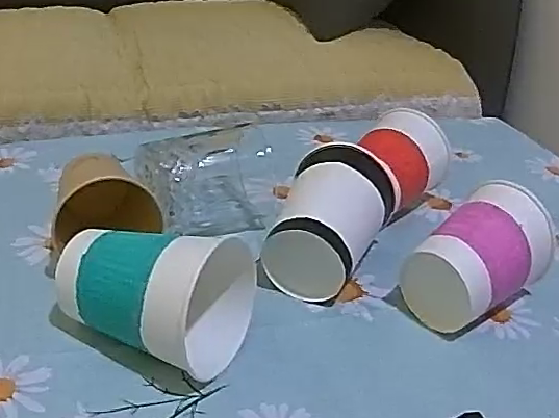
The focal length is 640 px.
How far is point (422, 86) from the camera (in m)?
0.976
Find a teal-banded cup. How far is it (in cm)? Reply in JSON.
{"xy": [176, 299], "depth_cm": 30.0}
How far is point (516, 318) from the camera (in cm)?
37.4
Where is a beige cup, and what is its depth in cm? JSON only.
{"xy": [95, 187], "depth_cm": 39.2}
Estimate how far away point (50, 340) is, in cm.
35.7
